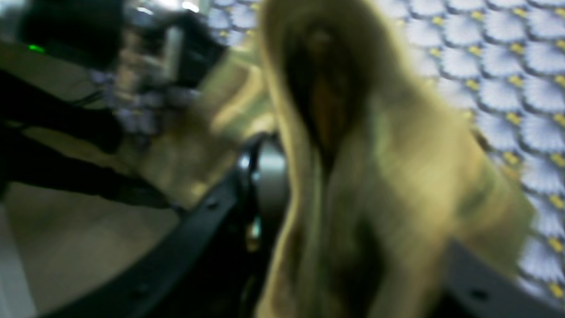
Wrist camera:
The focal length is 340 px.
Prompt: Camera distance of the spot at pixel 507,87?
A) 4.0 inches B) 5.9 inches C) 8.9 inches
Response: C)

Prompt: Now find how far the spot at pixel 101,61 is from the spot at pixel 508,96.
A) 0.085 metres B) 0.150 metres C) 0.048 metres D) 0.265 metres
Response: D)

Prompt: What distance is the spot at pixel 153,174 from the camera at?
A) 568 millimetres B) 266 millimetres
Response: B)

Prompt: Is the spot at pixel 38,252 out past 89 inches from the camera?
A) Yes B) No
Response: B)

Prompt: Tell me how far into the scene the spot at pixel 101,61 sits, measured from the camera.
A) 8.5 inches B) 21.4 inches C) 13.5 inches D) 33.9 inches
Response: A)

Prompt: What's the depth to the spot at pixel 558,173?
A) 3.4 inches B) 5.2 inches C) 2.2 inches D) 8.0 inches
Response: D)

